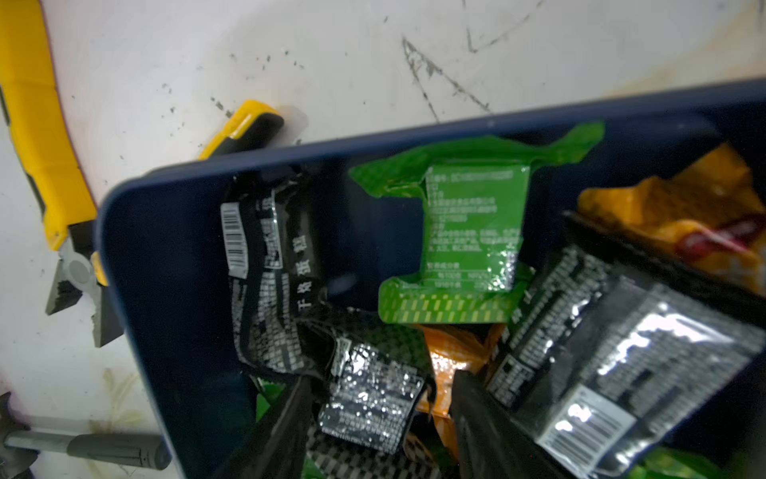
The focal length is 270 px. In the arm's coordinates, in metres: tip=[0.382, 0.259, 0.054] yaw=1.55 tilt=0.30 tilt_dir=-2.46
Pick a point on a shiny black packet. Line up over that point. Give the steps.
Shiny black packet: at (369, 398)
Going straight down, the gripper lands at: (380, 388)
Offset right in the picture: about -0.003 m
Offset up in the picture: about -0.002 m
Picture right, in the arm's axes = (cos(yaw), sin(yaw)) = (cos(1.55), sin(1.55)) = (0.021, 1.000)
Picture up, in the arm's axes = (-sin(yaw), cos(yaw)) = (-1.000, 0.021)
Move = offset right * picture right + offset up * picture up = -0.003 * (0.021, 1.000) + (-0.002) * (-1.000, 0.021) = (0.002, -0.003) m
Goal = tip + move = (0.382, 0.259) + (0.002, -0.003) = (0.384, 0.256) m
Length of the move = sqrt(0.002^2 + (-0.003)^2) = 0.004 m
Lined up to begin with (within 0.02 m)? 0.004 < 0.02, so yes
